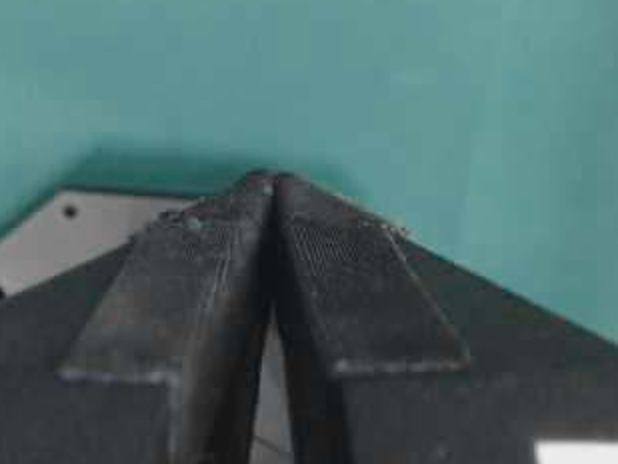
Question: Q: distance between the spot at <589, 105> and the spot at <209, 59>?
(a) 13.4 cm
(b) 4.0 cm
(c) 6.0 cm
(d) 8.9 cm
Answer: (a)

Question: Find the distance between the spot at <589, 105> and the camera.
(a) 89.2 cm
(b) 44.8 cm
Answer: (b)

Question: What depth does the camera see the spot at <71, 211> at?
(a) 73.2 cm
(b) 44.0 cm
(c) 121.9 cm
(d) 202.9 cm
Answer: (b)

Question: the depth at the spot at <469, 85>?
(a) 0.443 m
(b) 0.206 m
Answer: (a)

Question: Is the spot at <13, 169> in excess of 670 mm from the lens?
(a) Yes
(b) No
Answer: (b)

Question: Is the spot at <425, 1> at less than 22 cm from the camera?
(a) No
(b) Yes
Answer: (a)

